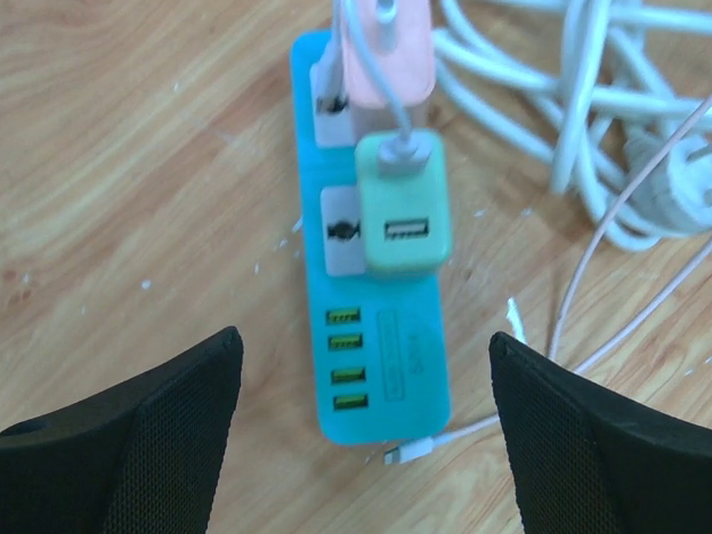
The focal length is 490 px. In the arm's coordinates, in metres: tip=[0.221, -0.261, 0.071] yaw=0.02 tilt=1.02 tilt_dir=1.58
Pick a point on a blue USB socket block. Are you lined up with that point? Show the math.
Blue USB socket block: at (375, 314)
Where the gripper would land if lowered straight down: (362, 342)
Gap right in the picture ≈ 0.005 m
Gap up in the picture ≈ 0.011 m
Picture right, in the arm's axes = (cos(yaw), sin(yaw)) = (cos(0.02), sin(0.02)) = (1.000, 0.020)
Picture up, in the arm's axes = (-sin(yaw), cos(yaw)) = (-0.020, 1.000)
Move = gap right × picture right + gap up × picture up = 0.005 × (1.000, 0.020) + 0.011 × (-0.020, 1.000) = (0.005, 0.011) m
Target = tip + move = (0.221, -0.261) + (0.005, 0.011) = (0.226, -0.250) m
Distance to move = √(0.005² + 0.011²) = 0.012 m
Lined up (within 0.02 m)? 0.012 < 0.02, so yes
